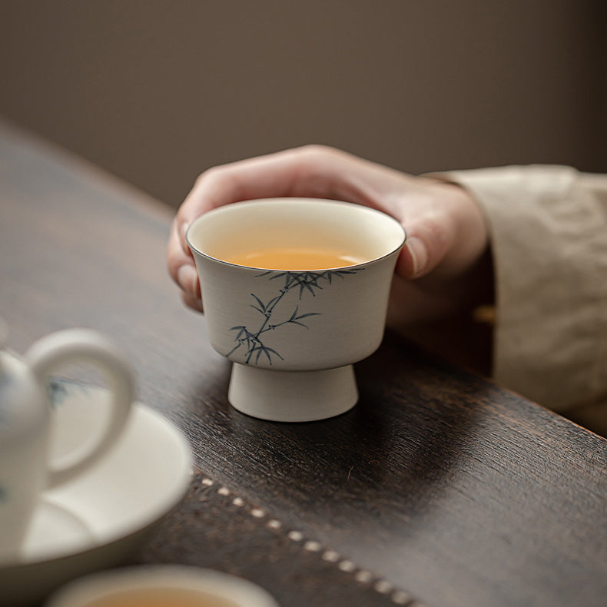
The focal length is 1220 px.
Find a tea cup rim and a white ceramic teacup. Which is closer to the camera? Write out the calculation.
Tea cup rim: pixel (296, 200), depth ≈ 43.1 cm
White ceramic teacup: pixel (295, 304), depth ≈ 37.5 cm
Comparison: 37.5 < 43.1
Closer to the camera: white ceramic teacup
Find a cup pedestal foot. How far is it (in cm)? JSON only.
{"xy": [292, 393], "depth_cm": 39.9}
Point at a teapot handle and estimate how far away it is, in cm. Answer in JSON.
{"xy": [115, 381], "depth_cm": 30.9}
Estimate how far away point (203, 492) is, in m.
0.357
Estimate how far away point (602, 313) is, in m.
0.522
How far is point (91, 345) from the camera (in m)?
0.303
